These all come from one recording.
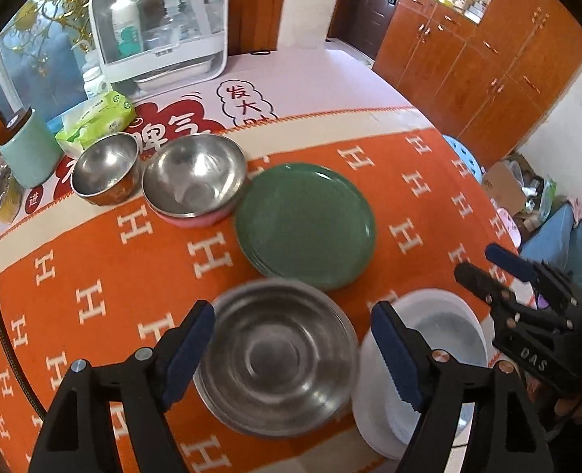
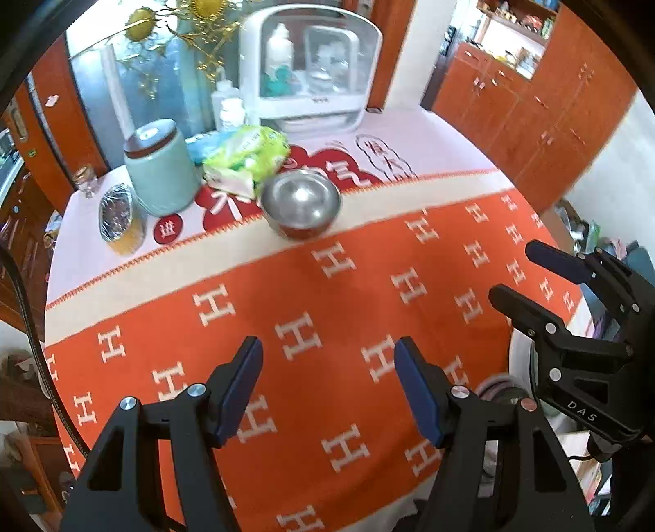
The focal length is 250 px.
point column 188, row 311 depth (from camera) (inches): 11.3
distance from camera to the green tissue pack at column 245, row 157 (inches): 13.5
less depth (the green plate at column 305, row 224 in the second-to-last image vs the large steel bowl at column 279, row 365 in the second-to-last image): large steel bowl
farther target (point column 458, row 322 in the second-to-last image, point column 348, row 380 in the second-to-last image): point column 458, row 322 in the second-to-last image
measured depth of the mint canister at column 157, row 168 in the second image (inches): 10.6
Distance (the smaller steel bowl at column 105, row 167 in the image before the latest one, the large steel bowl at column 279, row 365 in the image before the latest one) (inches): 13.5
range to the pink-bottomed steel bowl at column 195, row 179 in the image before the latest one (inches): 11.0
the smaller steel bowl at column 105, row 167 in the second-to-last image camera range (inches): 10.6
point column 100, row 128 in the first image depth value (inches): 11.3
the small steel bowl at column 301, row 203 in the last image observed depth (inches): 13.8
